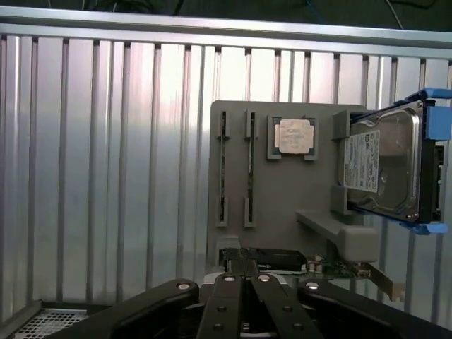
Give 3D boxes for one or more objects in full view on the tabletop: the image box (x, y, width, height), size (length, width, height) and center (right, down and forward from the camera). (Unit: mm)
1. gray plastic holder: [297, 210, 82, 53], [33, 29, 145], [108, 62, 301] mm
2. gray plastic holder: [332, 110, 19, 31], [34, 9, 46], [141, -54, 351] mm
3. gray plastic holder: [330, 185, 27, 30], [33, 17, 45], [145, 37, 352] mm

